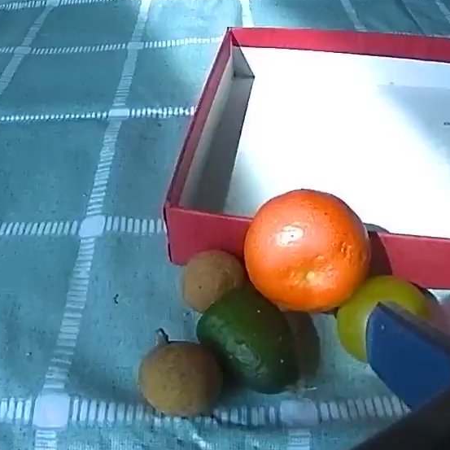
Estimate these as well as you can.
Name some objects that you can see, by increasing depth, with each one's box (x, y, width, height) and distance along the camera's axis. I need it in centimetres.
1. brown longan fruit: [138, 341, 85, 76], 19.4 cm
2. orange fruit: [243, 190, 127, 122], 19.9 cm
3. green avocado: [196, 284, 103, 109], 20.3 cm
4. yellow-green lime: [335, 275, 96, 86], 20.8 cm
5. brown longan fruit: [181, 251, 66, 61], 23.4 cm

